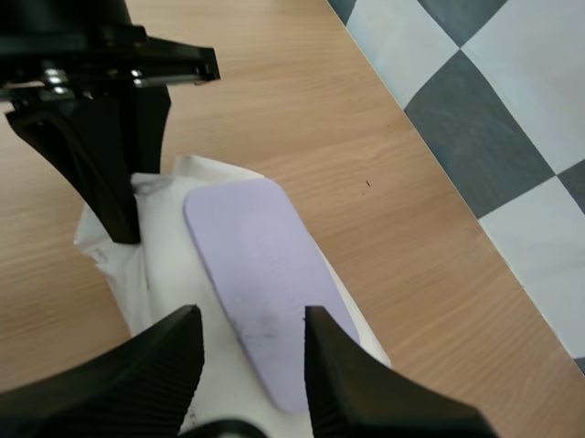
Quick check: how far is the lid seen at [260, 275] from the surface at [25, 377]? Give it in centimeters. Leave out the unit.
15.2
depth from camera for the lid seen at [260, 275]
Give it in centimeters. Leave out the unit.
16.6
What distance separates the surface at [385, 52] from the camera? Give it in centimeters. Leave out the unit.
42.4
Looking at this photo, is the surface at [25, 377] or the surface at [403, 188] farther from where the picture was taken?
surface at [403, 188]
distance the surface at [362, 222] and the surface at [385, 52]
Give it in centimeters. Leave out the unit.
23.2
